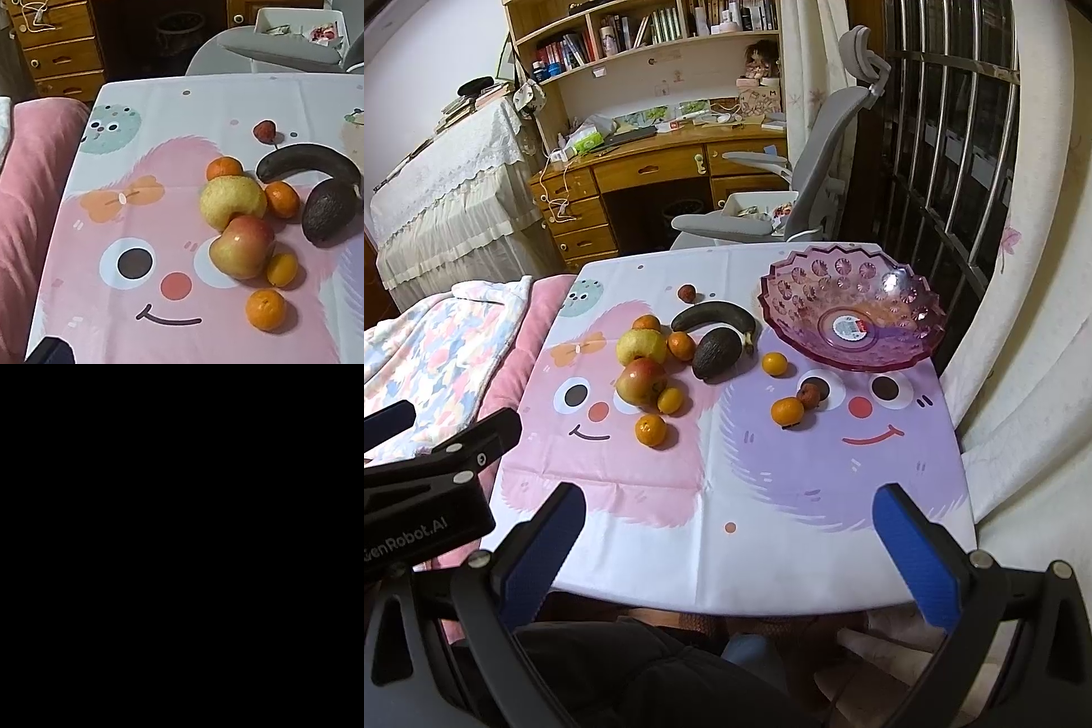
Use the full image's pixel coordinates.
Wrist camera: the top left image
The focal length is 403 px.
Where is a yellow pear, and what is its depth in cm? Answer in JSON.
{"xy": [231, 201], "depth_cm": 41.8}
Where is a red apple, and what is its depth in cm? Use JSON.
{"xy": [241, 246], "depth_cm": 38.9}
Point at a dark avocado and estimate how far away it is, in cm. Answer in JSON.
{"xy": [329, 210], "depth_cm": 42.6}
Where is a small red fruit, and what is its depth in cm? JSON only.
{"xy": [265, 130], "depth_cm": 53.4}
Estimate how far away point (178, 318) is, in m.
0.407
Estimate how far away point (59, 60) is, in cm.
136.9
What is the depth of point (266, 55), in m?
0.681
